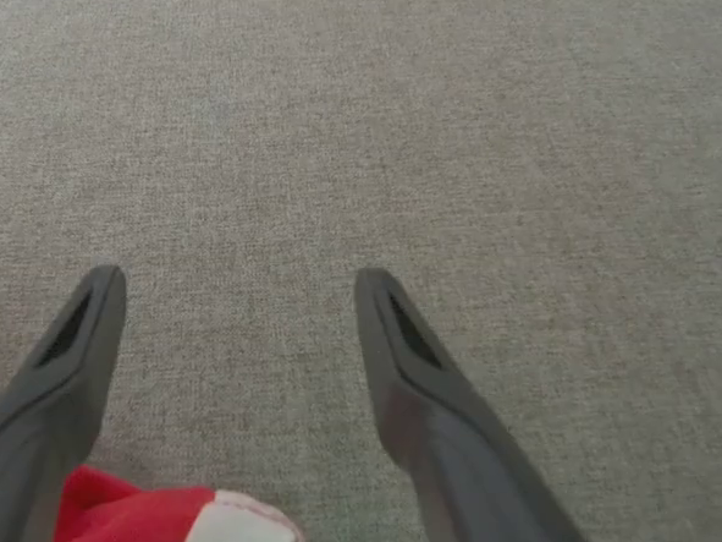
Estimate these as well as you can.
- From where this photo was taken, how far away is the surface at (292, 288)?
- Around 18.0 centimetres
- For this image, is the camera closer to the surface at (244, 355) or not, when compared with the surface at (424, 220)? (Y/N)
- Y
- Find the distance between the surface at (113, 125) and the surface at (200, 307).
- Around 8.9 centimetres
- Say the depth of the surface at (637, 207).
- Around 21.1 centimetres
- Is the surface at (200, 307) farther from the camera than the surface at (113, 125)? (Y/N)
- N
